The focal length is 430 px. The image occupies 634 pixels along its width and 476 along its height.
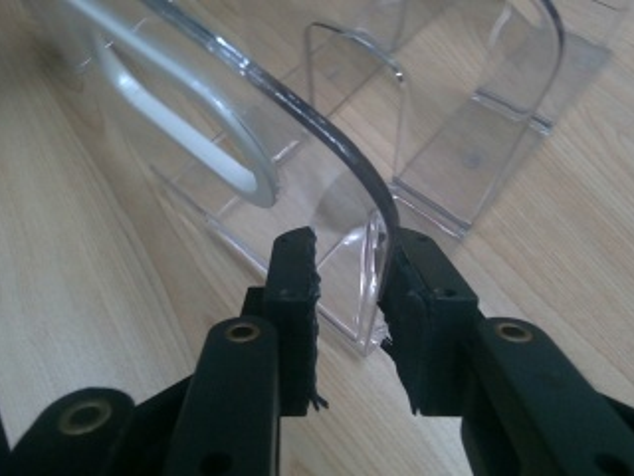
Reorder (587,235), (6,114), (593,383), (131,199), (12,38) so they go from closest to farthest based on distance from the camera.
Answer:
(593,383)
(587,235)
(131,199)
(6,114)
(12,38)

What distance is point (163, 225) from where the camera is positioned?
227 mm

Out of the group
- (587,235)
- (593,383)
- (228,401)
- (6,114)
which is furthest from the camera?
(6,114)

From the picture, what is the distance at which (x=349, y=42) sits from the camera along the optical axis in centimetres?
27.4

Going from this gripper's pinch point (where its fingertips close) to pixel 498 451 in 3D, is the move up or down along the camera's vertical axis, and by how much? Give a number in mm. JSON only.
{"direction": "down", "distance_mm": 26}

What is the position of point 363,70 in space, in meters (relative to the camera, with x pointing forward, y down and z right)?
(0.263, -0.102, 0.028)

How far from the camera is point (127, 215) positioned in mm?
230

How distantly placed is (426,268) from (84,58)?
29.4 cm

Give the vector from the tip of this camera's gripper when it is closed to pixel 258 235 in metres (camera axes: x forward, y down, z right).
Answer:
(0.108, -0.008, -0.037)

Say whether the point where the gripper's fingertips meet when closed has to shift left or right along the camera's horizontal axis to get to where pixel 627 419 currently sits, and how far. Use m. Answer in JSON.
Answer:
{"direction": "right", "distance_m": 0.038}

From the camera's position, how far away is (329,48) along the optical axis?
273 millimetres

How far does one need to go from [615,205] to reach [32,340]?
0.29 meters

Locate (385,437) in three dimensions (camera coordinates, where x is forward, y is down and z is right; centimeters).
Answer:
(17.7, 8.2, 2.8)

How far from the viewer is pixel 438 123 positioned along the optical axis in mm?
243

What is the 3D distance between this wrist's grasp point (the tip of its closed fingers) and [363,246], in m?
0.10

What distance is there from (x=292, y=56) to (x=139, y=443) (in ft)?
0.84

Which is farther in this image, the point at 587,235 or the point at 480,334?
the point at 587,235

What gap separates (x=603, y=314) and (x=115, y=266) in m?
0.23

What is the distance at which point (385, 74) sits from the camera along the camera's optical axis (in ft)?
0.86

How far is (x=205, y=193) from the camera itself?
0.23 m

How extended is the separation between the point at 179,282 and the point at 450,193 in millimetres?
145

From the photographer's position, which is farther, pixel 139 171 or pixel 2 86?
pixel 2 86

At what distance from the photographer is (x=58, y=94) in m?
0.27

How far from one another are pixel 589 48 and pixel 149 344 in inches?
11.73

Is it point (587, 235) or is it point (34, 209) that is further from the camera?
point (34, 209)

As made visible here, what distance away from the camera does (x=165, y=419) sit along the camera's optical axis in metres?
0.07

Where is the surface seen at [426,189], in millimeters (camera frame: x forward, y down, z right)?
(225, -25, 57)
